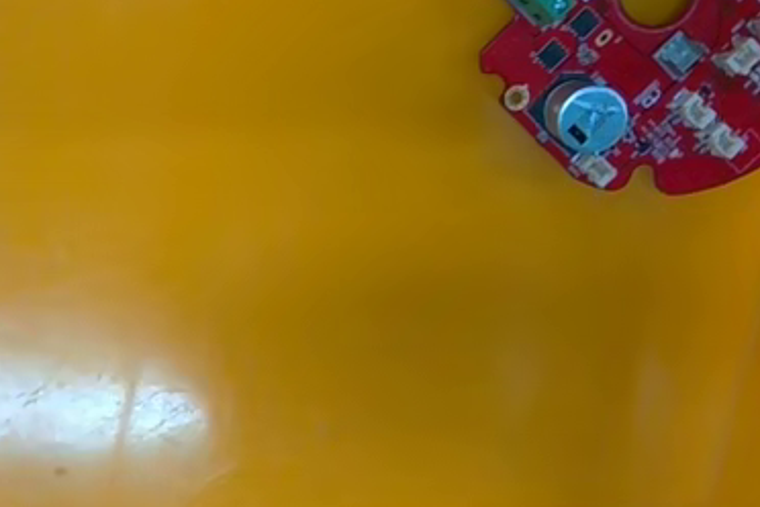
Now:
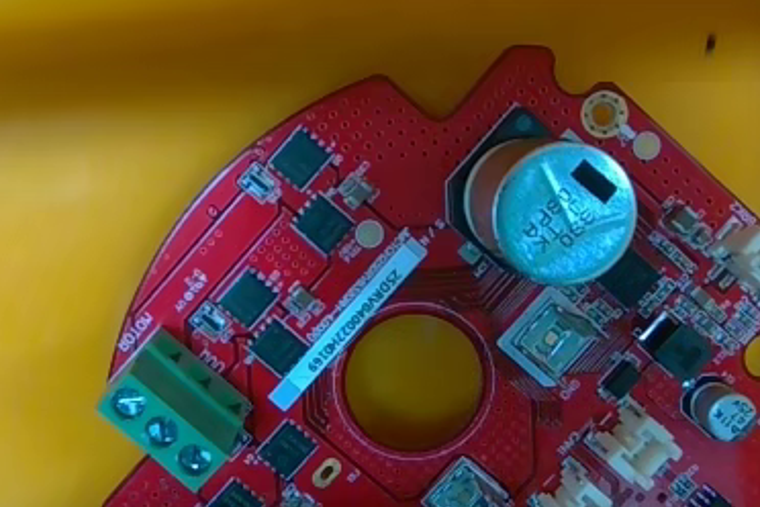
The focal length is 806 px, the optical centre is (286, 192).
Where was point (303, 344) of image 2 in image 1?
out of view
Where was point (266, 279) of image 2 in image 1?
out of view
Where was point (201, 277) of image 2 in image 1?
out of view
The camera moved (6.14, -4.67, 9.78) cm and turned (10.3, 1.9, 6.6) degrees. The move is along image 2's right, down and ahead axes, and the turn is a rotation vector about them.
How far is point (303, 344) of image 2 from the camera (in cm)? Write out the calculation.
In image 1: out of view, so can't triangulate
Estimated depth ≈ 10.5 cm
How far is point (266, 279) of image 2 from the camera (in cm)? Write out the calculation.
In image 1: out of view, so can't triangulate
Estimated depth ≈ 10.4 cm
